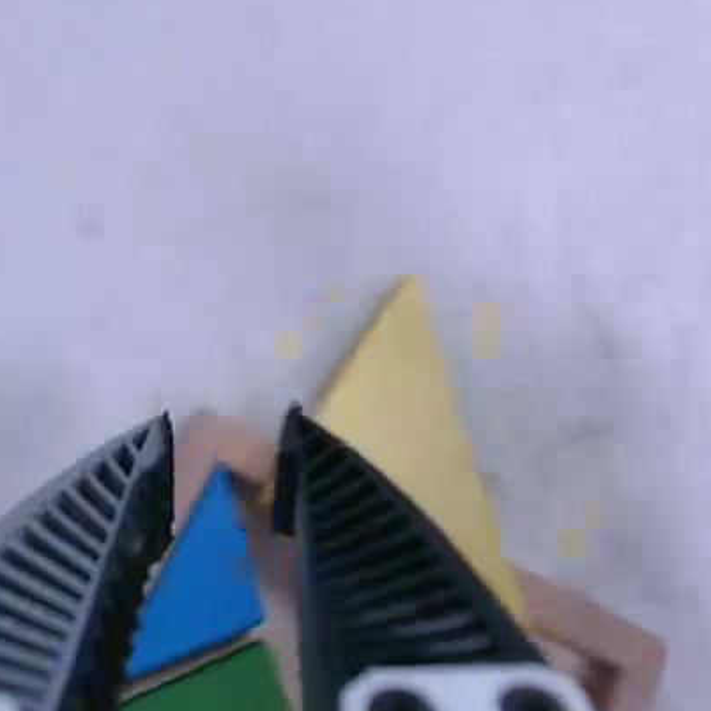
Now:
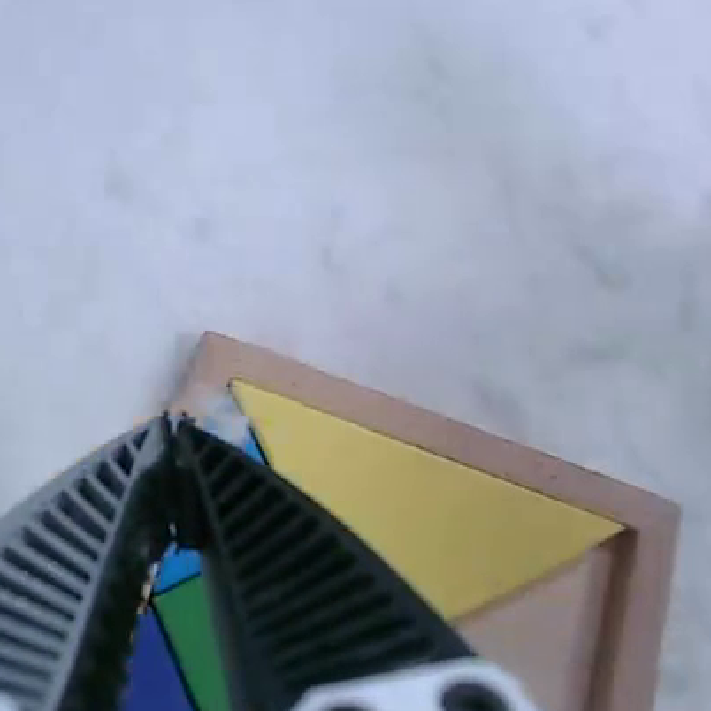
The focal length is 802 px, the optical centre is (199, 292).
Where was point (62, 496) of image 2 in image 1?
on the gripper
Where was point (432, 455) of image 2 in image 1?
hidden
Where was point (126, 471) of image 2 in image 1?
on the gripper
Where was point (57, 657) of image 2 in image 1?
on the gripper
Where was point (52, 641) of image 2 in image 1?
on the gripper
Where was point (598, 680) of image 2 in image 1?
out of view
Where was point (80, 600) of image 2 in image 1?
on the gripper
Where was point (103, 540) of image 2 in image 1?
on the gripper
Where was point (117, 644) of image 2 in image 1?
on the gripper
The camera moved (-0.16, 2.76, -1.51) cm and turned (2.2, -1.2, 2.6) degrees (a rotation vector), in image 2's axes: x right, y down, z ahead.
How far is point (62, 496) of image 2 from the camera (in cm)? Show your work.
Same point in image 1: it moves with the camera, so can't triangulate
Depth ~ 11.2 cm
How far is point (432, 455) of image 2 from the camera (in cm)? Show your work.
Same point in image 1: hidden, so can't triangulate
Depth ~ 17.8 cm
